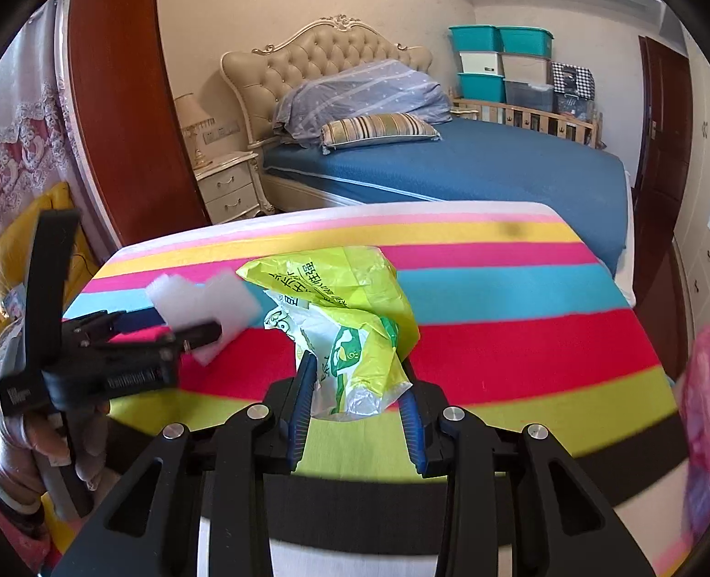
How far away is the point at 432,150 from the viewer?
103.9 cm

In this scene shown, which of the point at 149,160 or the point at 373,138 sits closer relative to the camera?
the point at 149,160

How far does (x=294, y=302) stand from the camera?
10.5 cm

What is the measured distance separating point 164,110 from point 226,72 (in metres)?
1.250

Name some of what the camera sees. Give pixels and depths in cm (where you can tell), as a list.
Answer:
- yellow-green plastic bag (347, 318): 9.7 cm
- pink bin liner (700, 423)

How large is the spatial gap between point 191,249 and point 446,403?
39.2 centimetres

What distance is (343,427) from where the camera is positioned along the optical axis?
0.148 meters

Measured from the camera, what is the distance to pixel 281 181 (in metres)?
1.601

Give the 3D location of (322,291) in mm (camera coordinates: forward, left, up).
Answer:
(101, 12, -1)

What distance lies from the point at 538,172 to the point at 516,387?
3.144ft

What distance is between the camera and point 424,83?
1.574 m

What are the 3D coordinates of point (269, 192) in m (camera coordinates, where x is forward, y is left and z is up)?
(1.780, 0.581, 0.651)

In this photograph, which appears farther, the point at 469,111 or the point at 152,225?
the point at 469,111

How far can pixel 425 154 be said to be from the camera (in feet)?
3.271

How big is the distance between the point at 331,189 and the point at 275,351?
45.33 inches

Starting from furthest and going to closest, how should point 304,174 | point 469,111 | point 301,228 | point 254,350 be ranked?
point 469,111, point 304,174, point 301,228, point 254,350

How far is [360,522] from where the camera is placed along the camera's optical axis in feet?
0.342

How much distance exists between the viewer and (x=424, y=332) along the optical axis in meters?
0.193
